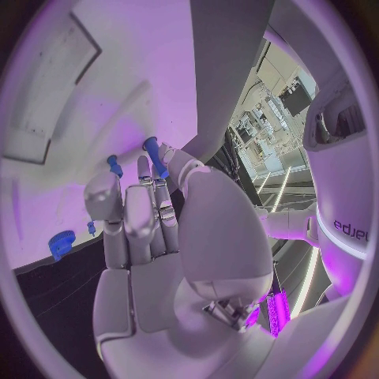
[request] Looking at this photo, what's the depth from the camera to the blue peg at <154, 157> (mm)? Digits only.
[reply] 127
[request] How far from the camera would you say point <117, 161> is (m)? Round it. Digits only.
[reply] 0.11
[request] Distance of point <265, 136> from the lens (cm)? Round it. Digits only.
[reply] 275
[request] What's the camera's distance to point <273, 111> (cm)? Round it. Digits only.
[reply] 183
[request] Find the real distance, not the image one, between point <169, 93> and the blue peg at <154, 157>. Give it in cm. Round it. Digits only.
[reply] 6
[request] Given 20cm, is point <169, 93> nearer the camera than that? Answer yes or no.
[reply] Yes
